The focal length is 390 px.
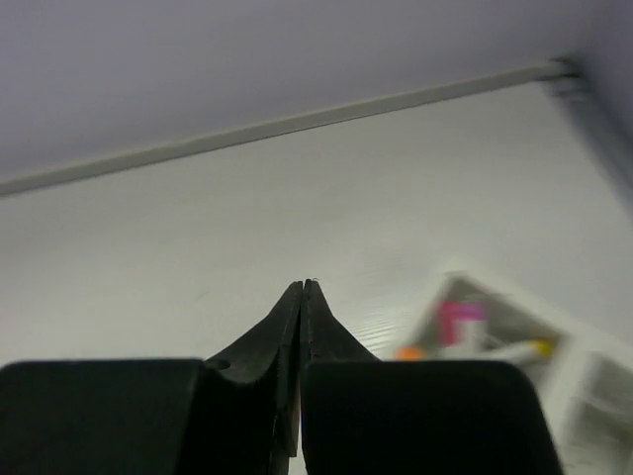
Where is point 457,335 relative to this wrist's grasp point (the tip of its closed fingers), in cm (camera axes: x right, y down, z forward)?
(9.4, 4.2, 10.1)

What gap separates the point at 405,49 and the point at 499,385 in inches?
19.89

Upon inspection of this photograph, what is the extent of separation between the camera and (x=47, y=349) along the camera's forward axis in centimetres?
40.5

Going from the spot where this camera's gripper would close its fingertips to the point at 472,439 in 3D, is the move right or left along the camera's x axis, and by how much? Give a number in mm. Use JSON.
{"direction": "right", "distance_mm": 17}

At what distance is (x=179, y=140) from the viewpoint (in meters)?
0.527

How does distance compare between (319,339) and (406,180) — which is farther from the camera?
(406,180)

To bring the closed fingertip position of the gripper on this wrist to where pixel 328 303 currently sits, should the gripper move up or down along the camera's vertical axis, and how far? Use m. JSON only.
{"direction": "down", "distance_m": 0.044}

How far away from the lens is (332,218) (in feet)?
1.435

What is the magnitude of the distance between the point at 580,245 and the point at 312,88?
0.351 metres

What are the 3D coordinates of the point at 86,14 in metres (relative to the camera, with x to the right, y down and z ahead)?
(-0.223, -0.217, 0.372)

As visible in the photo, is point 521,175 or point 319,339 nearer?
point 319,339

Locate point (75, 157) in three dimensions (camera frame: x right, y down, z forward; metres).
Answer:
(-0.330, -0.112, 0.525)

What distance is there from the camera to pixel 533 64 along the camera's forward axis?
1.690ft

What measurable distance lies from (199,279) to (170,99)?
225 millimetres

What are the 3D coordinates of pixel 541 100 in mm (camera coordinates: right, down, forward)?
(276, -173, 479)

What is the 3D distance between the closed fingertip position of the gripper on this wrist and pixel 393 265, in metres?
0.267

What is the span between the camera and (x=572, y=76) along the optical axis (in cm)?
50.7

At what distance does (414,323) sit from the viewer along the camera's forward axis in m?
0.246

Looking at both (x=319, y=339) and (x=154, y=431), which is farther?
(x=319, y=339)

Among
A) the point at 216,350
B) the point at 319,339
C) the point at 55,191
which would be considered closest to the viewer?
the point at 319,339

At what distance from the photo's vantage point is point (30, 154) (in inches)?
19.98

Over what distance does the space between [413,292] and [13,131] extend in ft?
1.670

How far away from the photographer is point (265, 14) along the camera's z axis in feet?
1.317

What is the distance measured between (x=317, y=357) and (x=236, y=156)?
44.9 centimetres

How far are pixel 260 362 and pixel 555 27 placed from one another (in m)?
0.574

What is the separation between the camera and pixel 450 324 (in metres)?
0.250

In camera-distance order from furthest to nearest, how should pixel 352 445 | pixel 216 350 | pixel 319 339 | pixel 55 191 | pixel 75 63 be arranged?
pixel 55 191 > pixel 75 63 > pixel 216 350 > pixel 319 339 > pixel 352 445
